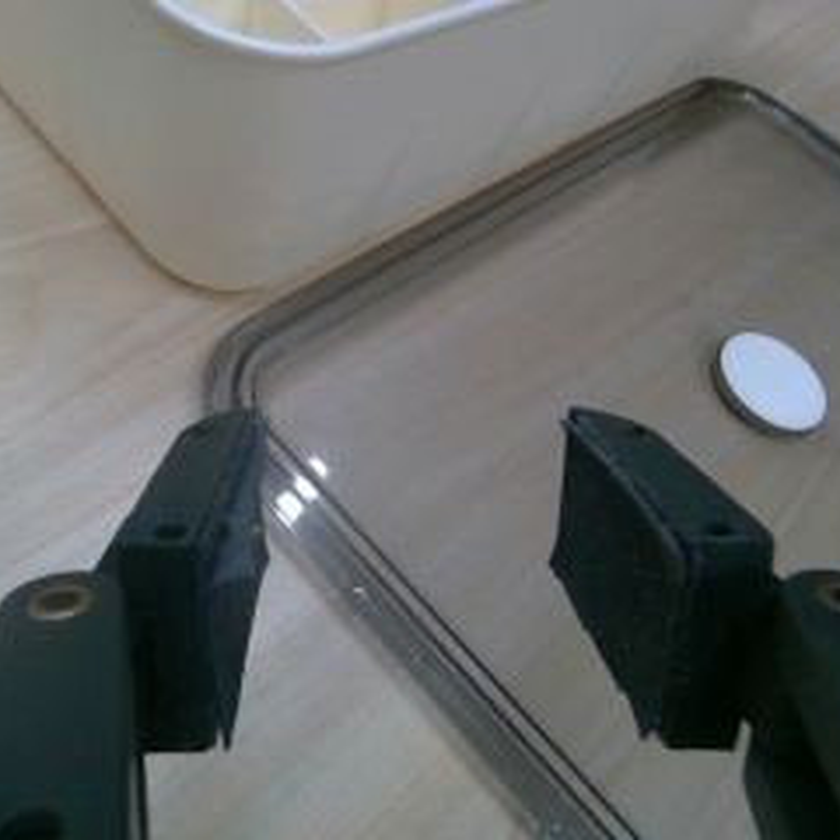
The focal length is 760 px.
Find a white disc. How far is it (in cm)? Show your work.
Pixel: (768, 386)
Opposite edges: (717, 358), (824, 411)
Apparent span = √((824 - 717)² + (411 - 358)²) = 119 px
Real span ≈ 3.6 cm
Distance from the camera = focal length · real span / apparent span = 760 · 3.6 / 119 = 23.0 cm
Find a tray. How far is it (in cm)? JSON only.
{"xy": [701, 229], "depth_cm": 27.5}
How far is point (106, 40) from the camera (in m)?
0.157
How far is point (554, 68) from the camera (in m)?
0.210
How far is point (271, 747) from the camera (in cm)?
14.9
